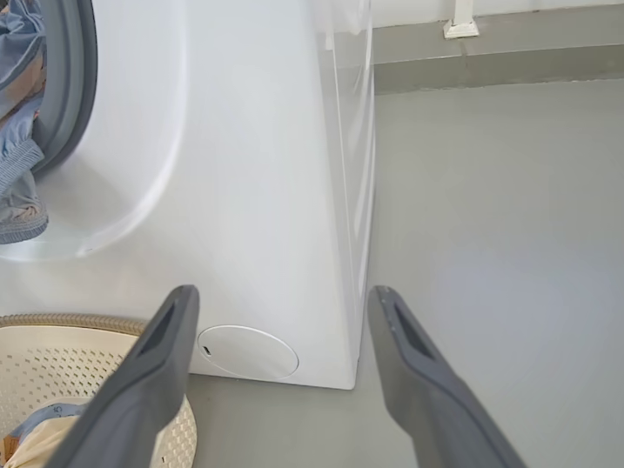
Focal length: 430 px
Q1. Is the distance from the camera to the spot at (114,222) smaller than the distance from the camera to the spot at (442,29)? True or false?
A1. true

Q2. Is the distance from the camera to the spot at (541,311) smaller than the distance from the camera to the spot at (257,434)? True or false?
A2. false

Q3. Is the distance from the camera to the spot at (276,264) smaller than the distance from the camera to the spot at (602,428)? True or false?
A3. true

